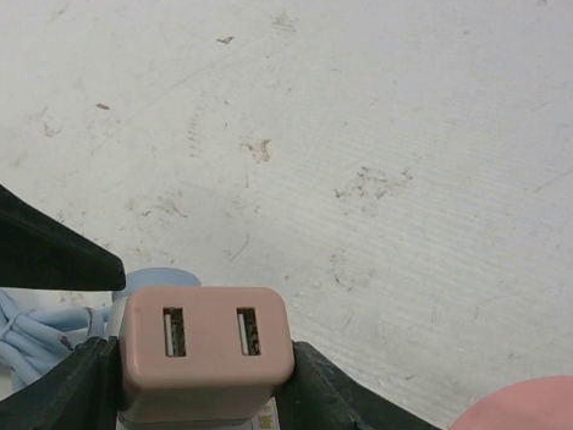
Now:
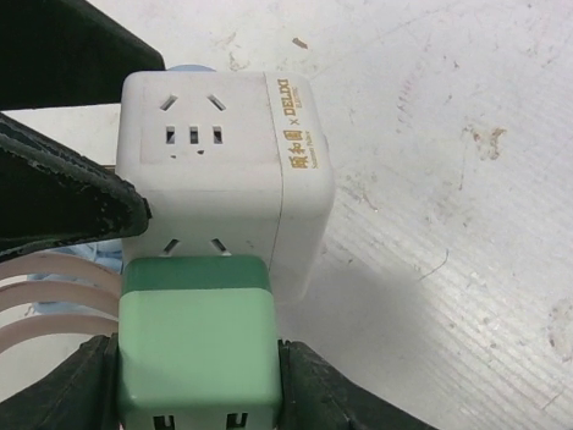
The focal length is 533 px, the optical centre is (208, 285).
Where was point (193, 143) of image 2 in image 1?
moved
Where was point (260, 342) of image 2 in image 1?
moved
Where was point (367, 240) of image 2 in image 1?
[183, 241]
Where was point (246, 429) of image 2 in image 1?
moved
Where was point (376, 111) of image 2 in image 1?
[173, 145]
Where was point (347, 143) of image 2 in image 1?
[154, 172]
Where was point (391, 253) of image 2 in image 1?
[204, 246]
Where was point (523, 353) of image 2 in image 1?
[319, 294]
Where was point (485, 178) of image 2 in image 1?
[263, 175]
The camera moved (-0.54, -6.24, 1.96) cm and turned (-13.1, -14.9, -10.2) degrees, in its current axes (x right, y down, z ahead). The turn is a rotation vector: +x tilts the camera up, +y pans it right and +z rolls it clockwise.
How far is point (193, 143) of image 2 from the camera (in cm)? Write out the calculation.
In image 1: it moved, so can't triangulate
Depth by eye ~ 13.9 cm
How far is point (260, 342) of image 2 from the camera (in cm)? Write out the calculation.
In image 1: it moved, so can't triangulate
Depth by eye ~ 13.1 cm
